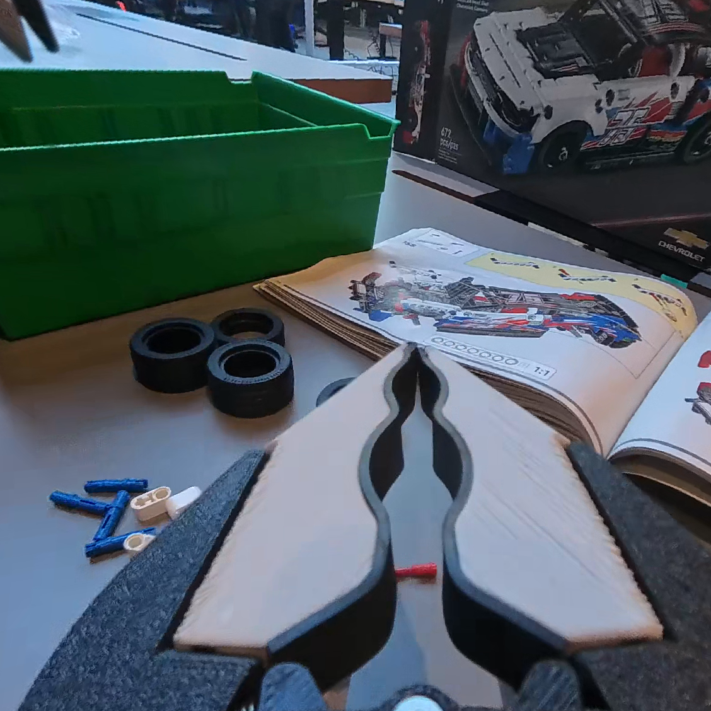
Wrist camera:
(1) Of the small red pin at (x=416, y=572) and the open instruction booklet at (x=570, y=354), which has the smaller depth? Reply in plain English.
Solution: The small red pin is closer to the camera.
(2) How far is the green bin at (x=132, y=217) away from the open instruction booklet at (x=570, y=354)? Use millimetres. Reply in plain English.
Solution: About 261 millimeters, straight-line.
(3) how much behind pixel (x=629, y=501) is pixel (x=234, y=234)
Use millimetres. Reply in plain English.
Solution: Pixel (x=234, y=234) is farther by 287 millimeters.
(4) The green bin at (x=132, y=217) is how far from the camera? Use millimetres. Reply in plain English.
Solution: Somewhere near 320 millimeters.
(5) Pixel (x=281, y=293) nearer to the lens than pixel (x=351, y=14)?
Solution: yes
